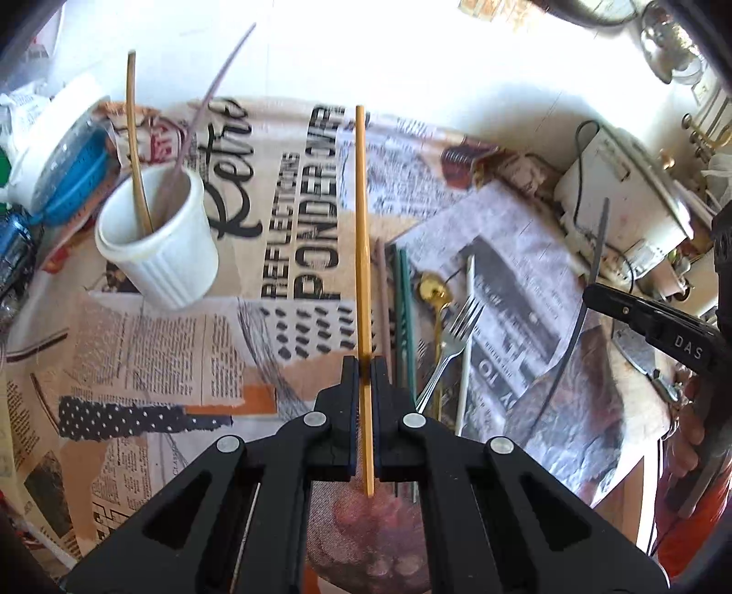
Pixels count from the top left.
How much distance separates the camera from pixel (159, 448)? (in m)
about 0.150 metres

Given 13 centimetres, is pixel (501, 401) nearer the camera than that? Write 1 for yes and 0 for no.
0

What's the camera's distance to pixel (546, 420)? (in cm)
about 23.5 centimetres

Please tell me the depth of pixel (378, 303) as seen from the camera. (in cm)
about 25.4 centimetres

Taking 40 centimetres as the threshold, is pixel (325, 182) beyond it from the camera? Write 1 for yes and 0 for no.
0

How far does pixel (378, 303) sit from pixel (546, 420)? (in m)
about 0.223 metres

